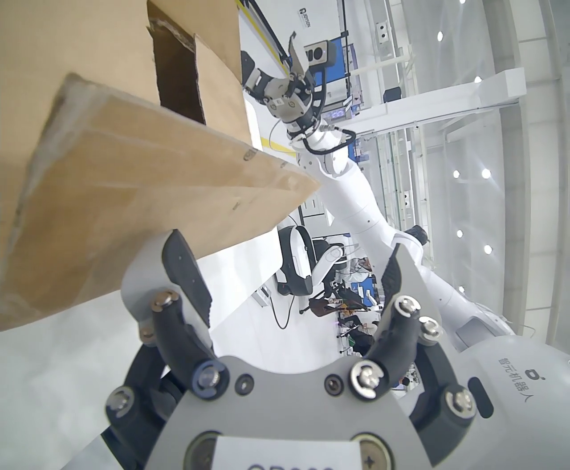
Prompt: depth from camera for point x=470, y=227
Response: 6.73 meters

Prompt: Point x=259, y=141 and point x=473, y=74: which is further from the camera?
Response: Point x=473, y=74

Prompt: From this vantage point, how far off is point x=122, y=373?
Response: 0.26 meters

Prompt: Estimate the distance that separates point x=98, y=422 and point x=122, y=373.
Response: 0.05 meters

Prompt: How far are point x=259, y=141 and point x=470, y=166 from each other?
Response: 8.49 meters

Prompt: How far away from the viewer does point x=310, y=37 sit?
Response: 2.99 meters

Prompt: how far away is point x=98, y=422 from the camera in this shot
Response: 0.22 meters

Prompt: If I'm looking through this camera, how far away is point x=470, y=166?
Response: 6.57 meters

